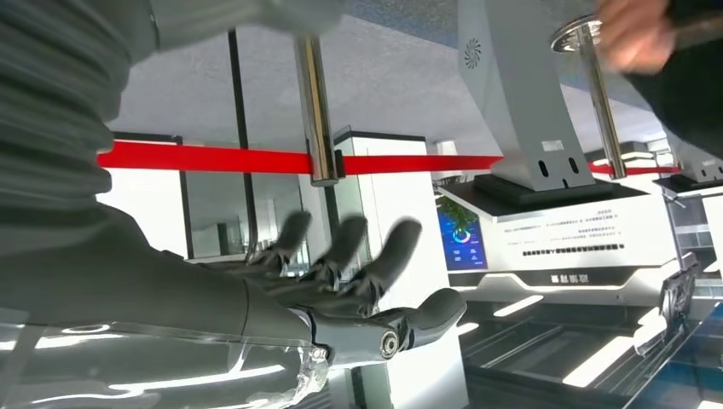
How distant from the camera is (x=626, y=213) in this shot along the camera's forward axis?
6.857 meters
